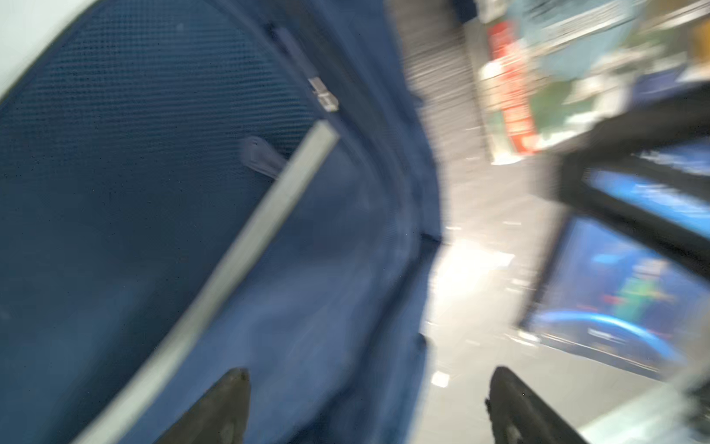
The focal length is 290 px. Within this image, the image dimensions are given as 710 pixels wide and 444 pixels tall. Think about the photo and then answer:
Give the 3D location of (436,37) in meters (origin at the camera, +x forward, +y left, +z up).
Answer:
(0.188, -0.054, 0.113)

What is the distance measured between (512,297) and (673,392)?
22.7 centimetres

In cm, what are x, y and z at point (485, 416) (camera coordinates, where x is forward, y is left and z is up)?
(24.8, -11.4, -15.8)

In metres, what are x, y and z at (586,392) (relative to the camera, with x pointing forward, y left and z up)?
(0.263, -0.216, -0.148)

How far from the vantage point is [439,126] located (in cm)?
19.8

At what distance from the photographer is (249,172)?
137mm

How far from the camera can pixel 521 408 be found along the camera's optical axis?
7.3 centimetres

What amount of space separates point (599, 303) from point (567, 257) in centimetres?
5.1

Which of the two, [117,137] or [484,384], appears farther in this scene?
[484,384]

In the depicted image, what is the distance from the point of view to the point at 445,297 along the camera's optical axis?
221 millimetres

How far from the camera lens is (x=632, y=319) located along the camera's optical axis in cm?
23.5

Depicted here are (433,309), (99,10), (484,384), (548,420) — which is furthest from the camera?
(484,384)

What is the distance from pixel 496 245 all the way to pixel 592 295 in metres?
0.089

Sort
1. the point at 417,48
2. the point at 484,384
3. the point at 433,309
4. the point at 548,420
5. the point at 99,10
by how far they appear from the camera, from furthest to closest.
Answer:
1. the point at 484,384
2. the point at 433,309
3. the point at 417,48
4. the point at 99,10
5. the point at 548,420

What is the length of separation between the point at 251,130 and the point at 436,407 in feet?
0.784

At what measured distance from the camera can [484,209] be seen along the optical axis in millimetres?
214

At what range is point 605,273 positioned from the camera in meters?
0.224

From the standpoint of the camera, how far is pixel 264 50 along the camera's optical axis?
126 millimetres

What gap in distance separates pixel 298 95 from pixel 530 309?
23.3cm

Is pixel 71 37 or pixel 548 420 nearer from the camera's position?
pixel 548 420

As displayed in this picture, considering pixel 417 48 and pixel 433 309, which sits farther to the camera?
pixel 433 309

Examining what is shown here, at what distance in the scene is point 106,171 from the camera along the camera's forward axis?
132mm

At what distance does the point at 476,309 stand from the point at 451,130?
13.1 cm
